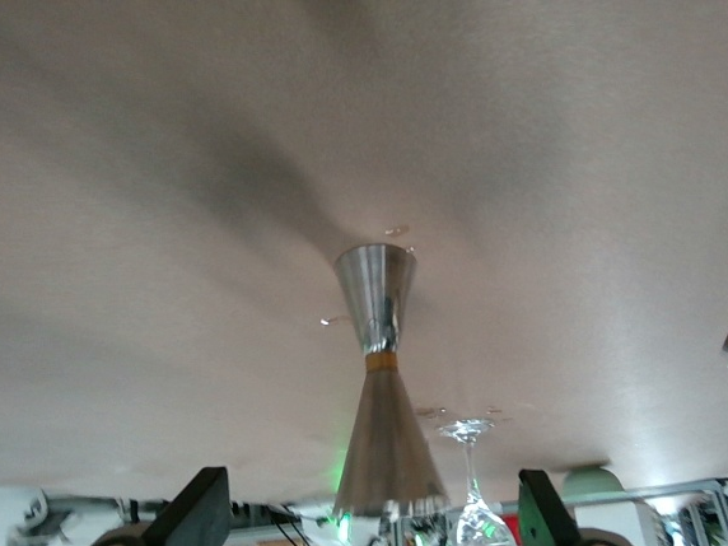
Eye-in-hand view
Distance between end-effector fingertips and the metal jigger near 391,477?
Around 1.3 centimetres, I'd say.
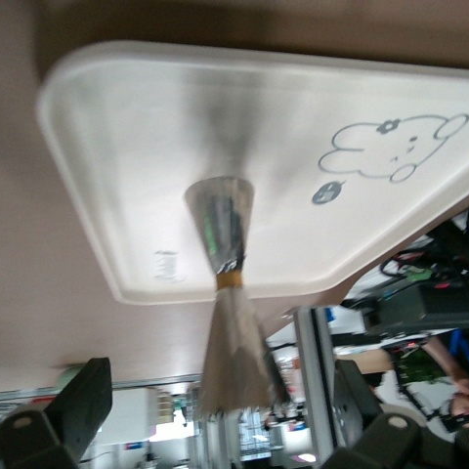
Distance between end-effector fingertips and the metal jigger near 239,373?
Around 1.8 centimetres, I'd say.
